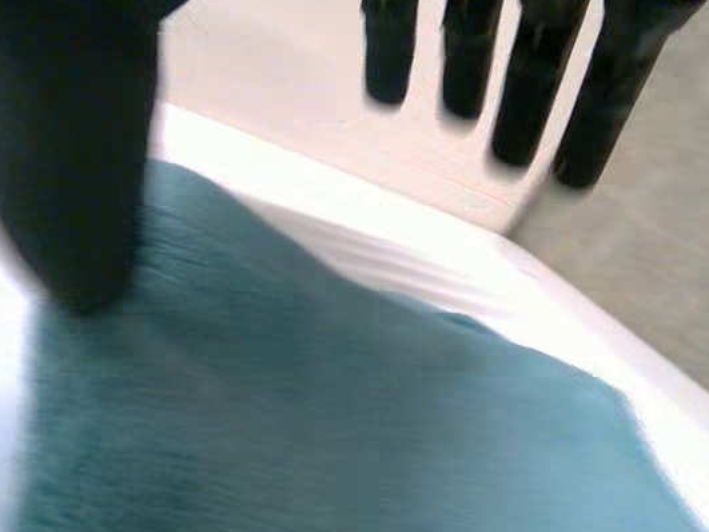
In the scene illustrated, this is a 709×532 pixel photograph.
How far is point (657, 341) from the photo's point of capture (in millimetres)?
591

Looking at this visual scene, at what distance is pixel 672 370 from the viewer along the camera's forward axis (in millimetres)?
543

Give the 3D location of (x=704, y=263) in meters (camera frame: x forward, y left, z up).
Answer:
(0.571, -0.393, 0.002)

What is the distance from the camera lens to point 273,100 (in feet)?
1.794

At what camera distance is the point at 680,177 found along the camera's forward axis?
614 millimetres

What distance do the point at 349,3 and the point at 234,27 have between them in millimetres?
116

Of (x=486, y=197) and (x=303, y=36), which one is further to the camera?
(x=486, y=197)

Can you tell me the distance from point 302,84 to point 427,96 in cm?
15.3

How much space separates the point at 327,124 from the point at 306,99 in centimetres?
3.7

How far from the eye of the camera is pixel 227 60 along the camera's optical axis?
1.680ft

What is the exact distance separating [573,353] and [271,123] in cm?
37.2

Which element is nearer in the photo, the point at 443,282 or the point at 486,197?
the point at 443,282

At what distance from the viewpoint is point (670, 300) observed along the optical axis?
59.2 cm

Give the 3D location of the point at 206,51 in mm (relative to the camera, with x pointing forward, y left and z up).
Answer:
(500, 139, 202)

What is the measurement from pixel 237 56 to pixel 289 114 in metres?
0.077

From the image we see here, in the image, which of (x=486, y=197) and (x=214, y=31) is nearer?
(x=214, y=31)

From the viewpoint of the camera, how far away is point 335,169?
24.02 inches

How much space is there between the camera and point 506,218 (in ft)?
2.523

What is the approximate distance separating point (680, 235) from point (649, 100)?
0.625 feet

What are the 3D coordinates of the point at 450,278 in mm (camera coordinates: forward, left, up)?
(453, -83, -11)

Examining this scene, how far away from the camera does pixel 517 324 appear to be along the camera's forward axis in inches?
16.96
